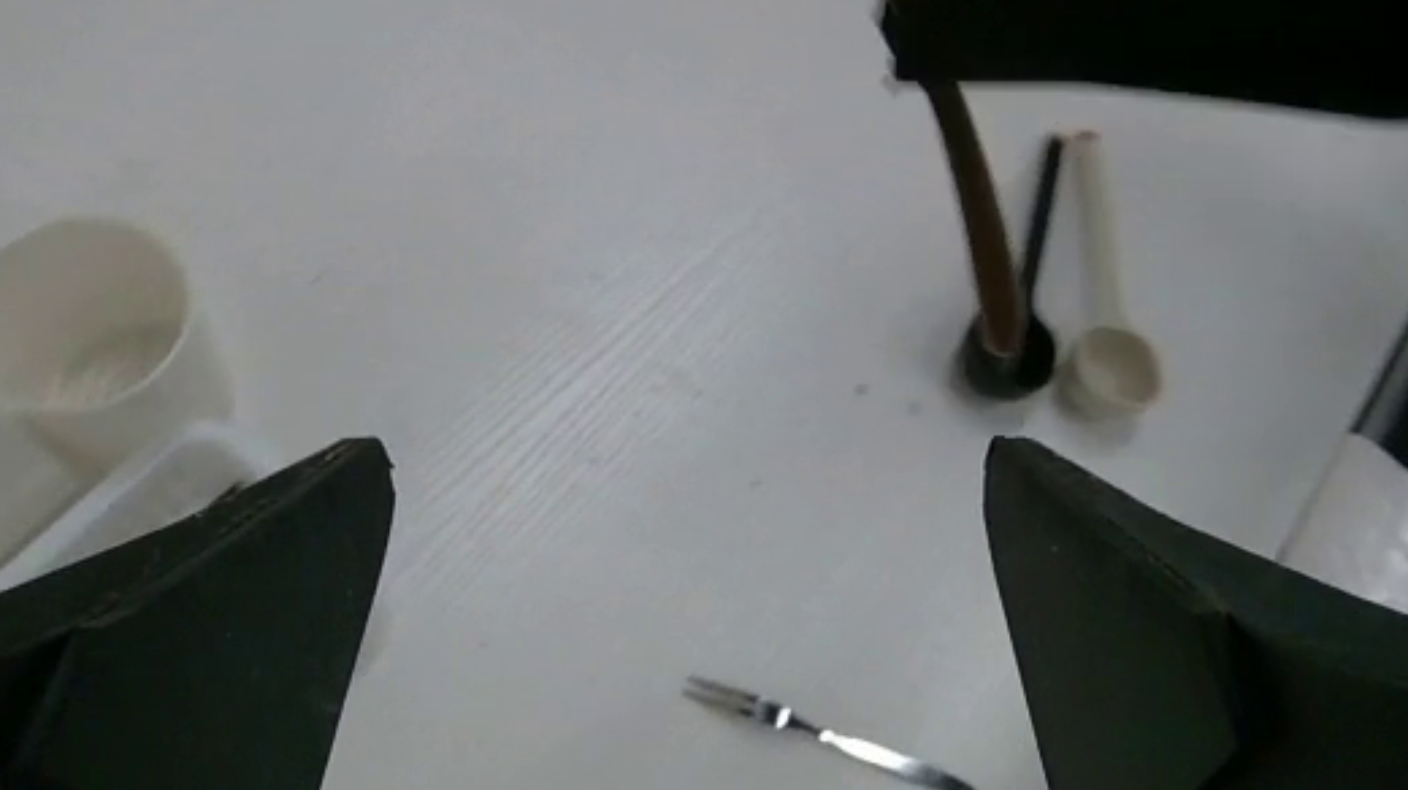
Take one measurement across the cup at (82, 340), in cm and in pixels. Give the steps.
Actual span ≈ 8.7 cm
Edge pixels: (34, 230), (132, 453)
Apparent span = √((132 − 34)² + (453 − 230)²) = 244 px
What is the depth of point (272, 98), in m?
0.506
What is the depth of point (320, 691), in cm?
12.4
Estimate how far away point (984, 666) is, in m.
0.458
